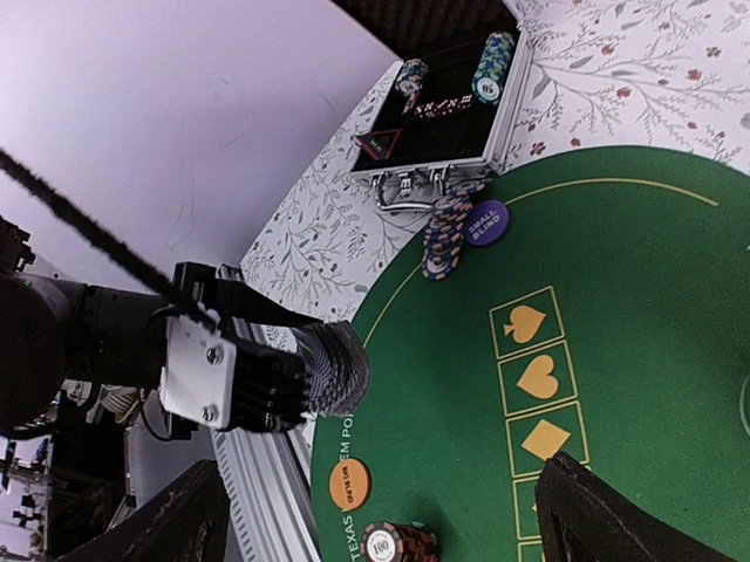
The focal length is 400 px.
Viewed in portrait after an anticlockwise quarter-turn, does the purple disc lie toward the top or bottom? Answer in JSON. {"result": "top"}
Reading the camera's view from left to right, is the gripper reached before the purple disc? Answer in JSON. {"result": "yes"}
